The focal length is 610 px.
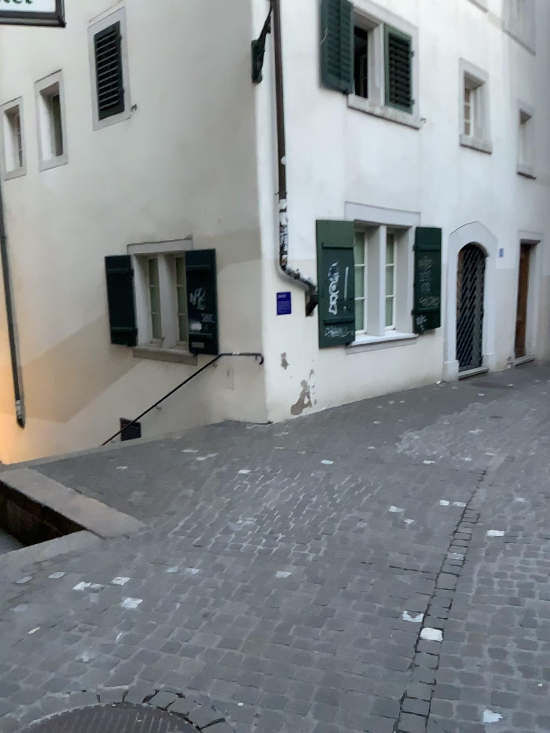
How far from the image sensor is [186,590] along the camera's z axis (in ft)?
10.6

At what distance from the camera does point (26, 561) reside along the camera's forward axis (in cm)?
373

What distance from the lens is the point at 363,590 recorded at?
3.23 metres

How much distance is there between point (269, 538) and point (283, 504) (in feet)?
2.19

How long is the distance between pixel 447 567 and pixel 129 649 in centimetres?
186

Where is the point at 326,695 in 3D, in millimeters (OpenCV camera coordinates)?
(201, 1283, 2322)

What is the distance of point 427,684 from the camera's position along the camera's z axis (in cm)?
240

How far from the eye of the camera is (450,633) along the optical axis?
2799mm

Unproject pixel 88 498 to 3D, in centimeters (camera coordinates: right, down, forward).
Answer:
(-147, 111, 485)

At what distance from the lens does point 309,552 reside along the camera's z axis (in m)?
3.71

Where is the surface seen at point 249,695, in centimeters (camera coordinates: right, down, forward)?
(-9, 127, 231)

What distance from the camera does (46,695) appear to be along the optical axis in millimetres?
2262

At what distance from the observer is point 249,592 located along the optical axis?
3182mm

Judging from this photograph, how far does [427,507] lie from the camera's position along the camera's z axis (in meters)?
4.53
